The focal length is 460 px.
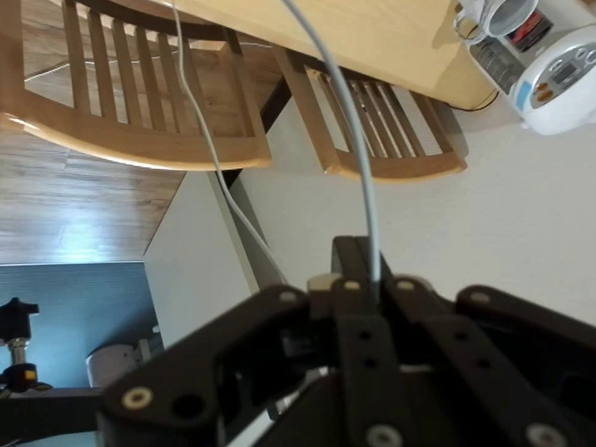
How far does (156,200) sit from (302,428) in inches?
91.74

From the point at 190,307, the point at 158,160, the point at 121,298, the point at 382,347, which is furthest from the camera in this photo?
the point at 121,298

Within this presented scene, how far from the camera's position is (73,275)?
2521 millimetres

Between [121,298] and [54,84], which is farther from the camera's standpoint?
[121,298]

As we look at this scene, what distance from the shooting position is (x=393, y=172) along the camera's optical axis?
1.03 meters

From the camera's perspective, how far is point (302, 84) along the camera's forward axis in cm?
106.8

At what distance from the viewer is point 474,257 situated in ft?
4.12

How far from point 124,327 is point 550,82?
121.40 inches

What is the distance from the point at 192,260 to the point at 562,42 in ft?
5.51

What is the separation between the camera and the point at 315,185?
5.605 feet

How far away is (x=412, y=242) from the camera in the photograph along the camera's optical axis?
4.618 feet

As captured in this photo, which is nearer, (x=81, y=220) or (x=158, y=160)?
(x=158, y=160)

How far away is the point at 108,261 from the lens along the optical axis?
102.76 inches

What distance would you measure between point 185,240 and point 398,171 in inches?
54.49

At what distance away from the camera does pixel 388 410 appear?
0.245ft

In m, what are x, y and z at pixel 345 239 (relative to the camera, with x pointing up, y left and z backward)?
(-0.006, -0.017, -0.165)

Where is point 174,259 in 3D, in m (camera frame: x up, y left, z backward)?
(-0.185, 0.631, -2.286)
